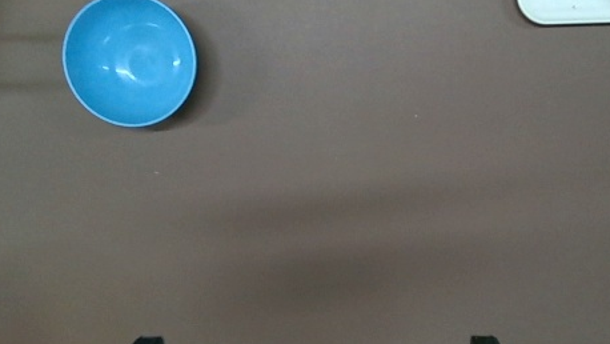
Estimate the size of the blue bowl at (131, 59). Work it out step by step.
Actual size ≈ 13.4 cm
Opposite edges: (80, 10), (179, 109)
Apparent size = sqrt((179 - 80)^2 + (109 - 10)^2) = 140 px
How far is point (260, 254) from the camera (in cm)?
60.6
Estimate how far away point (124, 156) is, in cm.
58.7
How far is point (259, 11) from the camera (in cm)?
56.7
